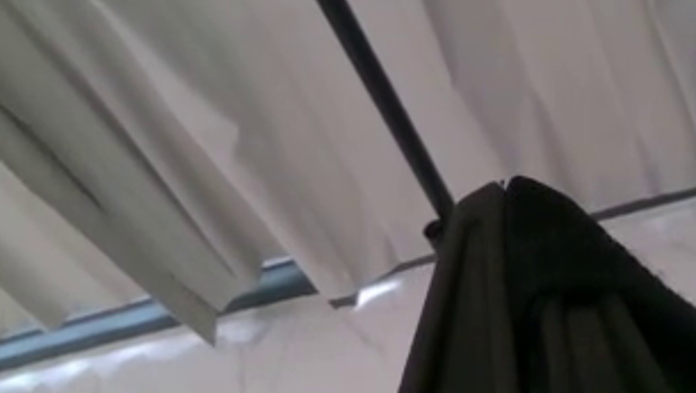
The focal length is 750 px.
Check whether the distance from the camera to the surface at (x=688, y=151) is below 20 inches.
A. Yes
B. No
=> B. No
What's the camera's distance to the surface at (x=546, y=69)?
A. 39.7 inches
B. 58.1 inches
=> B. 58.1 inches
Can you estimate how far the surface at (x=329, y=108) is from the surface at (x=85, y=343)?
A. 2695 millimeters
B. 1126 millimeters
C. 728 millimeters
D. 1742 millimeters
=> B. 1126 millimeters
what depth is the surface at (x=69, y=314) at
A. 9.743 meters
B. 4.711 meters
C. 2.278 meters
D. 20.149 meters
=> C. 2.278 meters
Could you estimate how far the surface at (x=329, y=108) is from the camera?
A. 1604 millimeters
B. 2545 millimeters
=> A. 1604 millimeters
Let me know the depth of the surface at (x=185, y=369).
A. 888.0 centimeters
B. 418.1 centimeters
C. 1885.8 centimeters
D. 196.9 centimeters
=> D. 196.9 centimeters
